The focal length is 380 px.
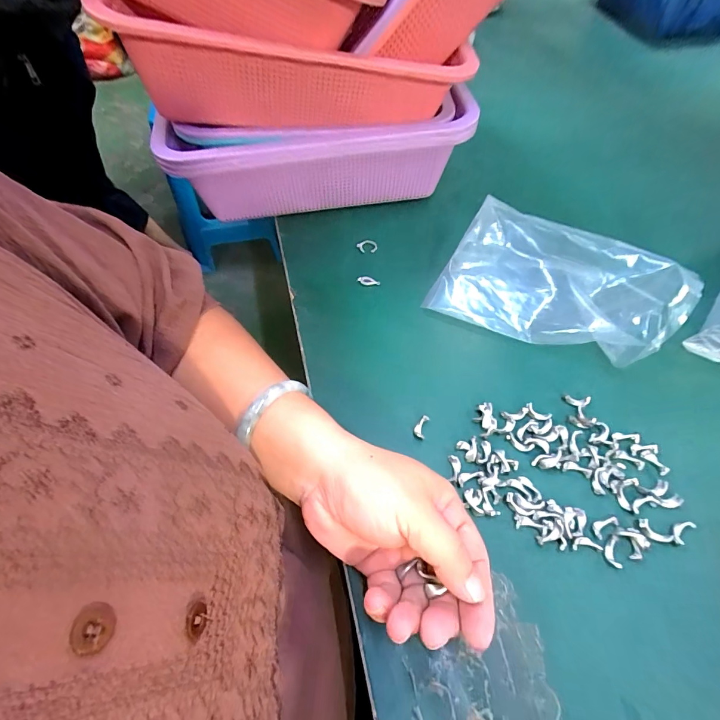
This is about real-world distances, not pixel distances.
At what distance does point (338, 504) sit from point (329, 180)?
0.296 meters

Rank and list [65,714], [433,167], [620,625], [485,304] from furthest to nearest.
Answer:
1. [433,167]
2. [485,304]
3. [620,625]
4. [65,714]

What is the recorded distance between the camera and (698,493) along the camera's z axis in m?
0.258

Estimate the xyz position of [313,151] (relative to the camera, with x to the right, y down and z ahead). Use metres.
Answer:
(-0.043, -0.186, 0.350)

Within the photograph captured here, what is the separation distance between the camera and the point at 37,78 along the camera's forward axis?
0.607m

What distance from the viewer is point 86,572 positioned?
5.13 inches

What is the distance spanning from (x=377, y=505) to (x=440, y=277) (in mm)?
242

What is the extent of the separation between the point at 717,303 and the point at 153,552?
17.56 inches

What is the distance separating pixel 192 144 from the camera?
34.9 centimetres

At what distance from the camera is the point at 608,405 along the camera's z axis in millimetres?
296

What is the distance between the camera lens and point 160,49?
0.920 feet

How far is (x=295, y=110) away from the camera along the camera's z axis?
336 mm

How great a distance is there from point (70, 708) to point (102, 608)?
27mm

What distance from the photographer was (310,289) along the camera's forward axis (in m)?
0.371

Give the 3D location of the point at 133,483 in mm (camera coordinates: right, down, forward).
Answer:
(-93, 51, 153)

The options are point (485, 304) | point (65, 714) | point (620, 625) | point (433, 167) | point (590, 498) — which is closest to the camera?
point (65, 714)

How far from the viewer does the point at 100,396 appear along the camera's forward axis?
0.158m

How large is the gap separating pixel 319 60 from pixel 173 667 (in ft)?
1.240

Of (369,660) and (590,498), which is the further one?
(590,498)

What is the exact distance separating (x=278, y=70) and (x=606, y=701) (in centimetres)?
45.4

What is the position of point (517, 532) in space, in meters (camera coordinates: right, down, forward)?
(0.102, 0.113, 0.246)

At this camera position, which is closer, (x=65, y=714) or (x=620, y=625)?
(x=65, y=714)

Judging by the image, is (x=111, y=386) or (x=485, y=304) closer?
(x=111, y=386)
